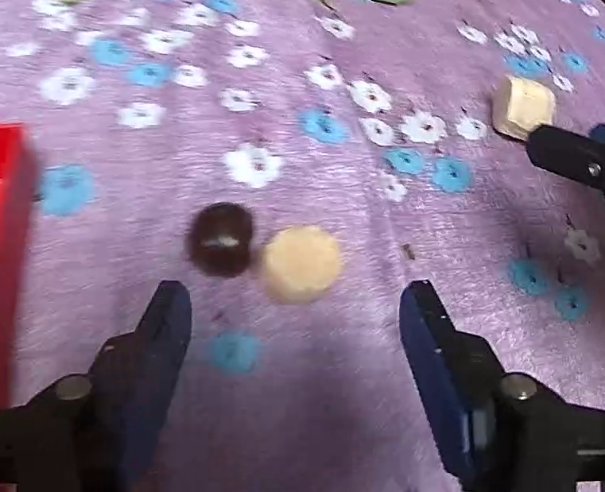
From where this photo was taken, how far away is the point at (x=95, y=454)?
Roughly 7.1 centimeters

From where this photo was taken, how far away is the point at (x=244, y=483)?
Roughly 14.9 centimeters

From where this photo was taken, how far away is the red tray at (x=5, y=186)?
Roughly 14.6 centimeters

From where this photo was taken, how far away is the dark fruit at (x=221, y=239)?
Roughly 17.5 centimeters

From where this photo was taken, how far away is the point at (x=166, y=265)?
Roughly 18.3 centimeters

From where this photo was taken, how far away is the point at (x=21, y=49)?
Roughly 22.1 centimeters

